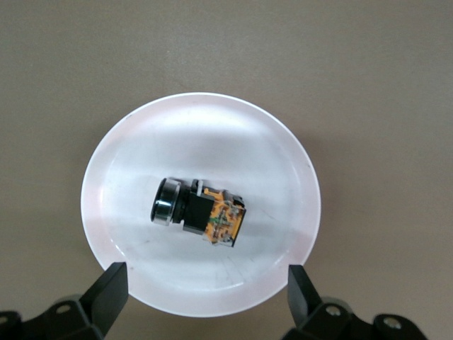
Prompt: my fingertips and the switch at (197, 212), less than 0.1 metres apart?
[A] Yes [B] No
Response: A

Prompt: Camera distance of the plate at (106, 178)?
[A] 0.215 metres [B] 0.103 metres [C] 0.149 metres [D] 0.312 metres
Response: A

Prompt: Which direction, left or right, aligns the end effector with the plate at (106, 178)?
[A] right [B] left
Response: B

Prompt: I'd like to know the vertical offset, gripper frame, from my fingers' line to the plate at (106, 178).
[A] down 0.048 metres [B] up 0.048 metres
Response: B

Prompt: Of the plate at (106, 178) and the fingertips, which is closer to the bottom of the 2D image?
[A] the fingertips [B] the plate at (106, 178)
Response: A

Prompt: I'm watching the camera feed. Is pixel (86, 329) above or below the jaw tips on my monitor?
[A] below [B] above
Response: A

